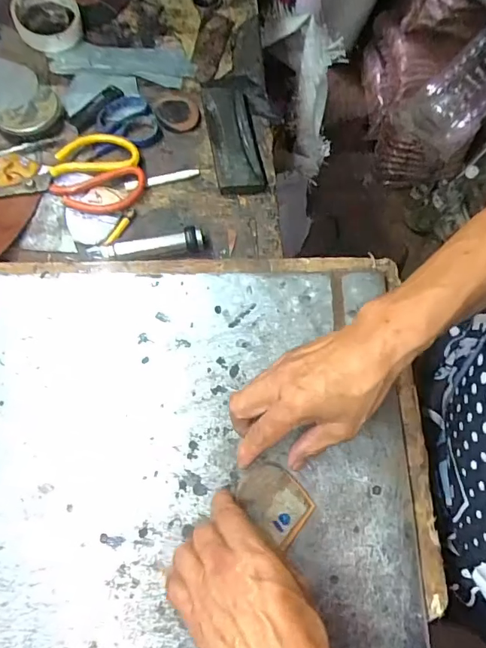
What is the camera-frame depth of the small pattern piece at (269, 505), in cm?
38.1
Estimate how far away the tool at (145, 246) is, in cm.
48.3
